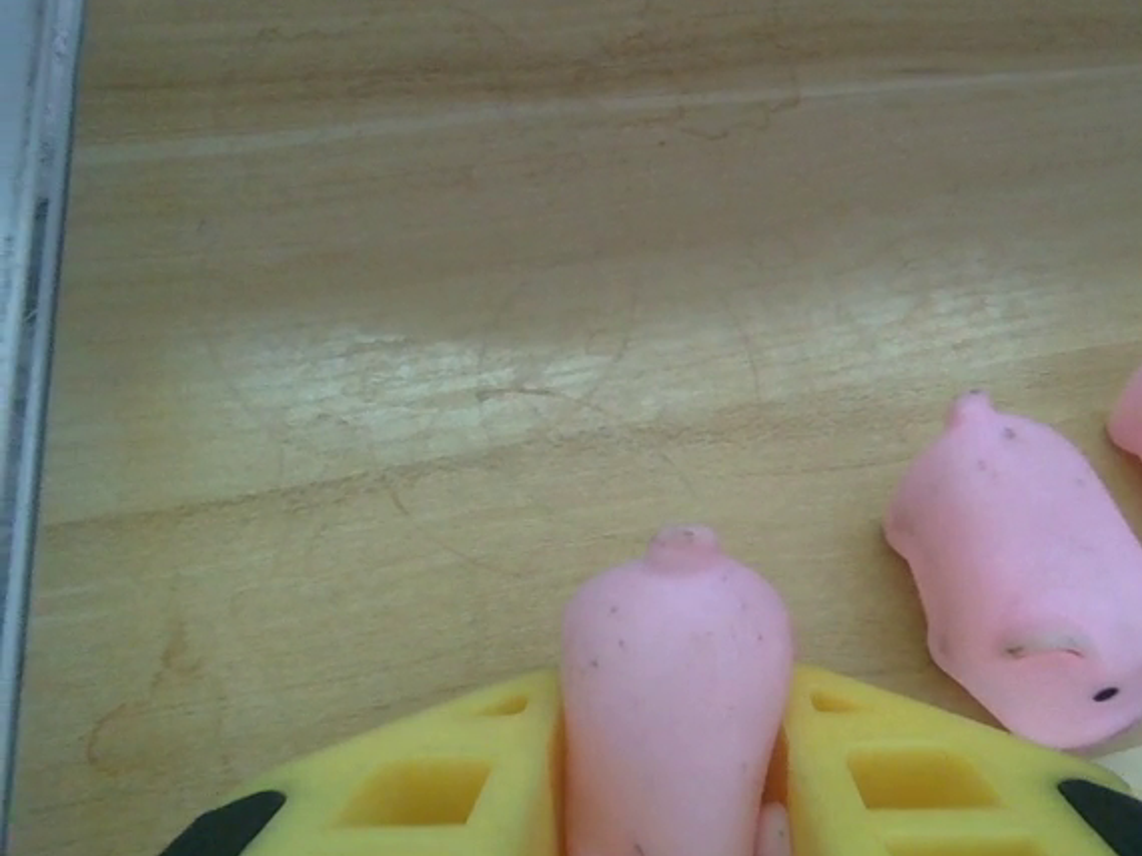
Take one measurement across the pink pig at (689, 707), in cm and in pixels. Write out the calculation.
Real span ≈ 2.1 cm
Edge pixels: (565, 707), (784, 707)
Apparent span = 784 − 565 = 219 px
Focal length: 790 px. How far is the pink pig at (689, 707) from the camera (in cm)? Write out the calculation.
Distance from the camera = focal length × real span / apparent span = 790 × 2.1 / 219 = 7.6 cm
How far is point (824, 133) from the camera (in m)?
0.164
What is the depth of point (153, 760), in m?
0.101
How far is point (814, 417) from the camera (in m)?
0.135
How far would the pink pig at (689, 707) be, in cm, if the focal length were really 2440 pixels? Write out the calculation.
Distance from the camera = focal length × real span / apparent span = 2440 × 2.1 / 219 = 23.4 cm
